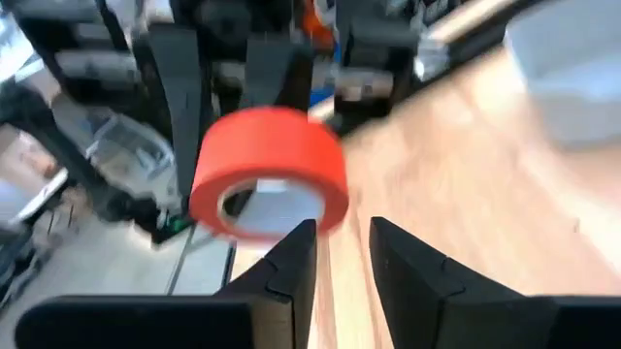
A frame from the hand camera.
Compute the x-y correction (gripper frame, no approach) needed to point the gripper at the red tape roll at <264, 143>. No need to be exact.
Answer: It needs 3 centimetres to the left and 3 centimetres up.
